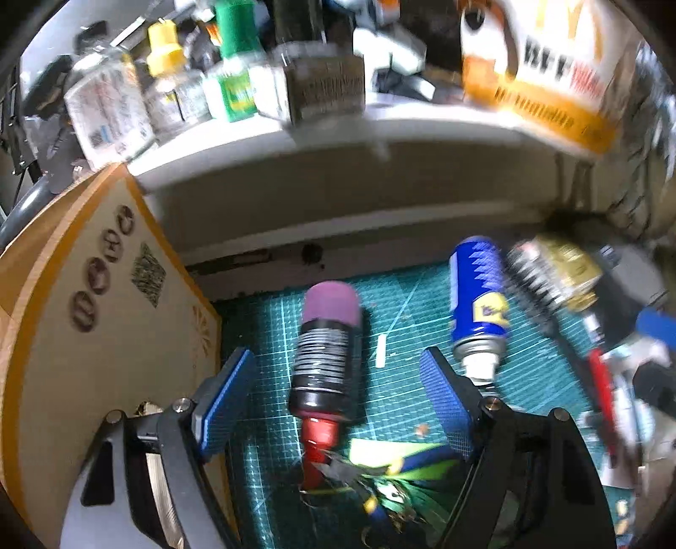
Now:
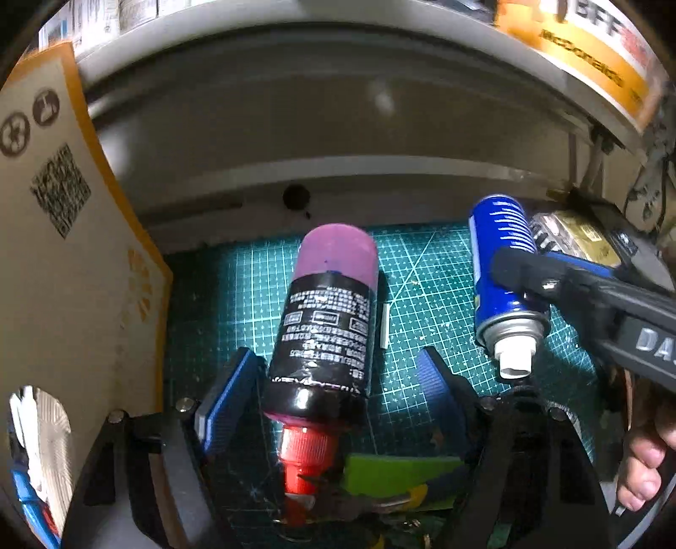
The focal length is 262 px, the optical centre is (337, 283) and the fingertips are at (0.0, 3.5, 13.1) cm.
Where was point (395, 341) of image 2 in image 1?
[389, 361]
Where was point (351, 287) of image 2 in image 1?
[339, 327]
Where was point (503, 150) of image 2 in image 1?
[488, 188]
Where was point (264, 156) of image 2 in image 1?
[281, 221]
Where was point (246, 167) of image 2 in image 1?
[268, 231]
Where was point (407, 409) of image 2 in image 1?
[398, 410]
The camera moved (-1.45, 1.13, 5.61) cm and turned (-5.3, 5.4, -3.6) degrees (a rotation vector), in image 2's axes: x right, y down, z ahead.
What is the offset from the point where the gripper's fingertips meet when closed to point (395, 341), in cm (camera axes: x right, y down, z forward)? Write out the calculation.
Same point in image 1: (389, 361)
Lens distortion: small
Corrected for the turn = (389, 361) rotated by (5.3, -5.4, 3.6) degrees = (359, 337)
Parallax in x = 359 - 395 = -36 px
Pixels from centre = 359 - 337 = 22 px
Depth = (focal length × move right - pixels from centre × move ahead) / parallax = (262 × (-1.45) - 22 × 5.61) / (-36) = (-379.9 - 123.42) / (-36) = -503.32 / (-36) = 14.0 cm
Right of the camera = (x - centre x) × depth / focal length = (395 - 337) × 14.0 / 262 = 3.1 cm
Down from the camera = (y - centre y) × depth / focal length = (341 - 283) × 14.0 / 262 = 3.1 cm
From the fingertips = (right, down, depth) - fingertips = (3.1, 3.1, 14.0) - (0.0, 3.5, 13.1) = (3.1, -0.4, 0.9) cm
Would the fingertips close on that exact spot? maybe
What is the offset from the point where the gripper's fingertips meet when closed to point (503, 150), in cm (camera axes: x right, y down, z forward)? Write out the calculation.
Same point in image 1: (488, 188)
Lens distortion: too large to triangulate
Estimated depth ≈ 21.2 cm
Right of the camera ≈ 17.8 cm
Down from the camera ≈ -14.2 cm
From the fingertips = (right, down, depth) - fingertips = (17.8, -14.2, 21.2) - (0.0, 3.5, 13.1) = (17.8, -17.7, 8.1) cm
Would the fingertips close on that exact spot? no
